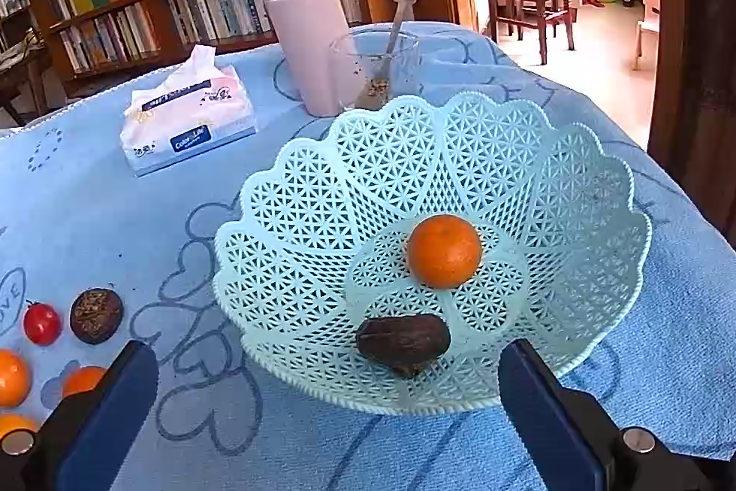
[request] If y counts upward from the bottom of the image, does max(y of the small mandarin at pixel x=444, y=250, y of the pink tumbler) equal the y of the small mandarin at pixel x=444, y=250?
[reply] no
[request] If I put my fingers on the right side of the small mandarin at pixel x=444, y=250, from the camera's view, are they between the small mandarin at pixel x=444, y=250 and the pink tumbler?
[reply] no
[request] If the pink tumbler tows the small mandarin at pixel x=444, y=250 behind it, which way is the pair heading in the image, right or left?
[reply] left
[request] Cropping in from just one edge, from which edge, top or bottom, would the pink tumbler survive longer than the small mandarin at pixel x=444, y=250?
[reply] bottom
